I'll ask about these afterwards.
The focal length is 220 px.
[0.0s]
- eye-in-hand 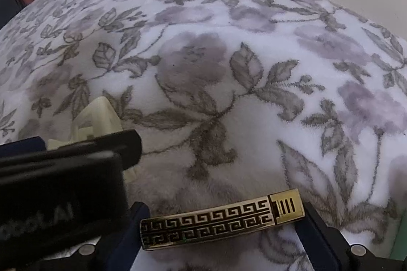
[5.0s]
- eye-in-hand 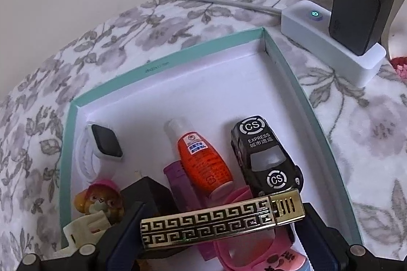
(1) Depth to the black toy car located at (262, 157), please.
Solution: 13.1 centimetres.
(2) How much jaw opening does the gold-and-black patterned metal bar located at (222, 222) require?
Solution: 1.6 centimetres.
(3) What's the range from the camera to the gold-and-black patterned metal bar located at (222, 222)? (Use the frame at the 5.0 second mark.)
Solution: 9.9 centimetres.
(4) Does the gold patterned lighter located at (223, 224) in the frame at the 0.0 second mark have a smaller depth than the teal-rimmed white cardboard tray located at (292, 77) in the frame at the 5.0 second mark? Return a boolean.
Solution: True
